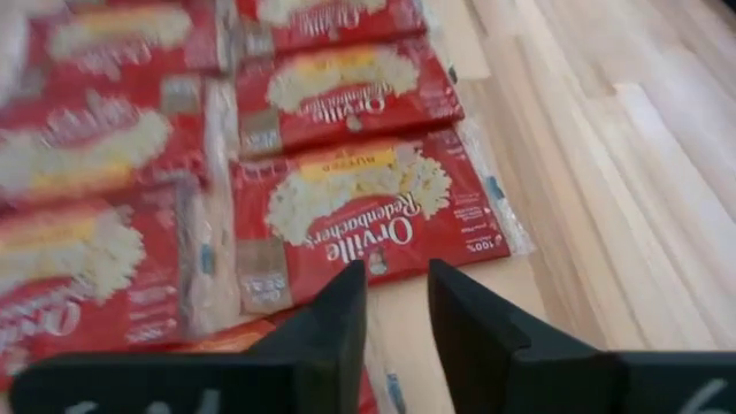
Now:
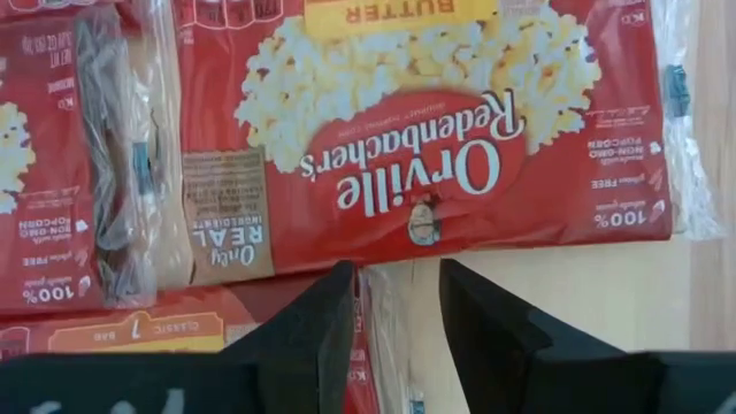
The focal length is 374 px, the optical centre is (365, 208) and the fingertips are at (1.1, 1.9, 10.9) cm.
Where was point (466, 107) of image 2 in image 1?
[389, 203]
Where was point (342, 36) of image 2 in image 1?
[321, 177]
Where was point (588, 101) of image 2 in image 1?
[448, 193]
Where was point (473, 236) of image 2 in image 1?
[405, 266]
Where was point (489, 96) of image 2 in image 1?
[399, 196]
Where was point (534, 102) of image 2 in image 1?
[422, 197]
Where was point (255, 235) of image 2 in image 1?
[280, 283]
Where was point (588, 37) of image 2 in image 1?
[441, 166]
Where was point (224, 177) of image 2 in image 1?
[260, 253]
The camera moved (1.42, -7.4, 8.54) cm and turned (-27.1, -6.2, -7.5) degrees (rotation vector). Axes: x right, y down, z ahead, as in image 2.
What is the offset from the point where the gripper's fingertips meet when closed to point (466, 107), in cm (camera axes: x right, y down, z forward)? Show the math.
Same point in image 1: (389, 203)
Lens distortion: small
With the camera's turn undone = (389, 203) rotated by (27.1, 6.2, 7.5) degrees = (450, 16)
Shift in y = 16 − 107 = -91 px
Pixels from centre = 16 − 208 = -192 px
Depth = (focal length × move down − pixels from centre × move ahead) ÷ shift = (374 × (-7.4) − (-192) × 8.54) ÷ (-91) = (-2767.6 − (-1639.68)) ÷ (-91) = -1127.92 ÷ (-91) = 12.4 cm
Right of the camera = (x − centre x) × depth ÷ focal length = (466 − 365) × 12.4 ÷ 374 = 3.3 cm
Down from the camera = (y − centre y) × depth ÷ focal length = (107 − 208) × 12.4 ÷ 374 = -3.3 cm
From the fingertips = (right, down, depth) − fingertips = (3.3, -3.3, 12.4) − (1.1, 1.9, 10.9) = (2.2, -5.2, 1.5) cm
Is that point where the fingertips would close? no
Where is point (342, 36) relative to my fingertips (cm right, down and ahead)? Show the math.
Same point in image 1: (321, 177)
Lens distortion: small
With the camera's turn undone = (321, 177) rotated by (27.1, 6.2, 7.5) degrees = (377, -27)
Shift in y = -27 − 36 = -63 px
Pixels from centre = -27 − 208 = -235 px
Depth = (focal length × move down − pixels from centre × move ahead) ÷ shift = (374 × (-7.4) − (-235) × 8.54) ÷ (-63) = (-2767.6 − (-2006.9)) ÷ (-63) = -760.7 ÷ (-63) = 12.1 cm
Right of the camera = (x − centre x) × depth ÷ focal length = (342 − 365) × 12.1 ÷ 374 = -0.7 cm
Down from the camera = (y − centre y) × depth ÷ focal length = (36 − 208) × 12.1 ÷ 374 = -5.6 cm
From the fingertips = (right, down, depth) − fingertips = (-0.7, -5.6, 12.1) − (1.1, 1.9, 10.9) = (-1.8, -7.5, 1.2) cm
Is that point where the fingertips would close? no
